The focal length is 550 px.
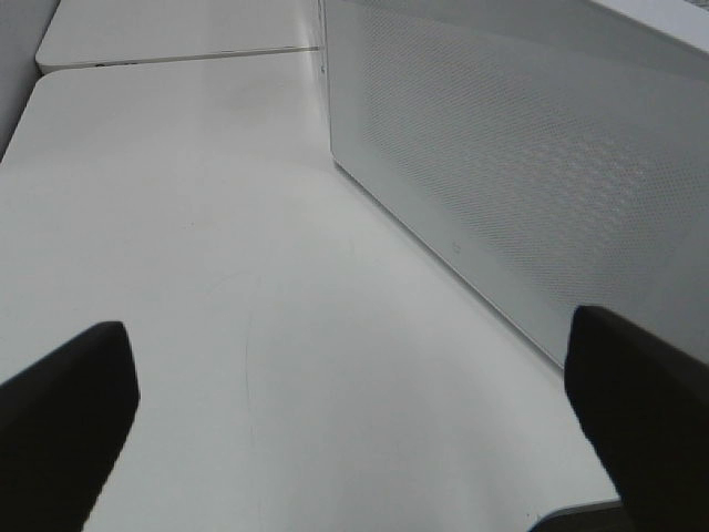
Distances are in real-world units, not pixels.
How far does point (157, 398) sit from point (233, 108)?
0.36 metres

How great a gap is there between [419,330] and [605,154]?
195 millimetres

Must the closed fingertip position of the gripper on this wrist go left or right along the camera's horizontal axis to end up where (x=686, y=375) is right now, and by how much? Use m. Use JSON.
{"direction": "right", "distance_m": 0.054}

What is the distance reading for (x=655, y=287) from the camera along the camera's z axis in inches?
11.34

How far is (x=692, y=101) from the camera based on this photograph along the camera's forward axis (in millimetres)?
229

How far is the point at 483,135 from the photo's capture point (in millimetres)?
347

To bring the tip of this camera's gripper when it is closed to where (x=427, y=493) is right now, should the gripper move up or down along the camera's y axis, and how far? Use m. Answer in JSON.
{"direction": "down", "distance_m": 0.123}

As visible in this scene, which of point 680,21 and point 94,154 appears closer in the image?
point 680,21

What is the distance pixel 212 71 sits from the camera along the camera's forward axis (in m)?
0.68

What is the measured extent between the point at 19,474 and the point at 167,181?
0.49m

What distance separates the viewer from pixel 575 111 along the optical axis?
281mm

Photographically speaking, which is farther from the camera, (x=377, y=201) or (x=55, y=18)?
(x=55, y=18)

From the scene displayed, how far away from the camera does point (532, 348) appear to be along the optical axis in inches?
15.96

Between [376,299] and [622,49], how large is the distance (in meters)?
0.26

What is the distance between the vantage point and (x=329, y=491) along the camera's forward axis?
1.116 ft

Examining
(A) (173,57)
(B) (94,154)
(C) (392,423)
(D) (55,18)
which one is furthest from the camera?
(D) (55,18)

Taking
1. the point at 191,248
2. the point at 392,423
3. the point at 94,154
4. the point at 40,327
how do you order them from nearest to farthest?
the point at 392,423 < the point at 40,327 < the point at 191,248 < the point at 94,154

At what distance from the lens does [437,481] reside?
34.3 centimetres

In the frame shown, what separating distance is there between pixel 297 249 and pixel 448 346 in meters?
0.15

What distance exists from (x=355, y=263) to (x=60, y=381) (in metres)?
0.38

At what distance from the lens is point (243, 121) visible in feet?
2.00

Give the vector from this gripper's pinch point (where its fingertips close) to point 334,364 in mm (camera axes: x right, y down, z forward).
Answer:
(-14, 58, 279)

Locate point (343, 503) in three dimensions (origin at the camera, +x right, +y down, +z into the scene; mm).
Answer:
(-5, 159, 335)

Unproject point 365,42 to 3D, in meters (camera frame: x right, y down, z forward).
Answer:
(0.009, -0.150, 0.414)

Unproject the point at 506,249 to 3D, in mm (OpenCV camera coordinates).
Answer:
(107, 6, 380)

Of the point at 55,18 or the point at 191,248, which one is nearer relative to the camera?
the point at 191,248

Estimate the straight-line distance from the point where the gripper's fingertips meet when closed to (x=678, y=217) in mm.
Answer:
210
